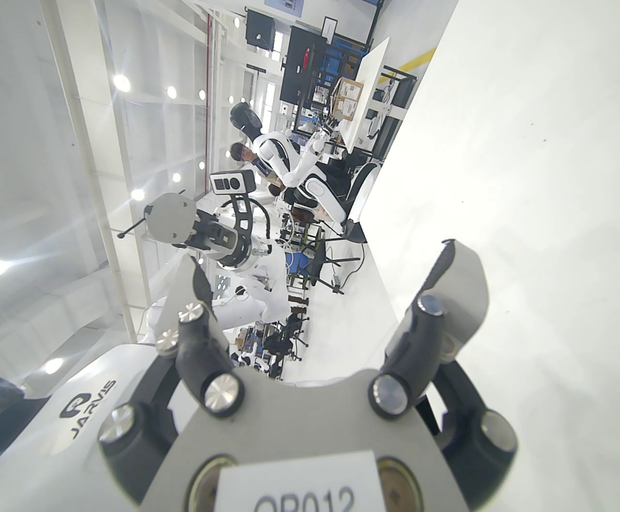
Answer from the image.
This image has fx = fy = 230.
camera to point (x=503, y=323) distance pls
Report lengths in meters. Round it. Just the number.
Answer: 0.2
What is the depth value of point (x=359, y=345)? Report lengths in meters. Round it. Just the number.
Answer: 2.1
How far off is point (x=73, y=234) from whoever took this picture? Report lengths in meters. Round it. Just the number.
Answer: 3.3
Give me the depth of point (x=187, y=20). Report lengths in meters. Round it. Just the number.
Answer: 4.2
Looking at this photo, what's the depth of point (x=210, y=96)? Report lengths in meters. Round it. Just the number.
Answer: 5.1
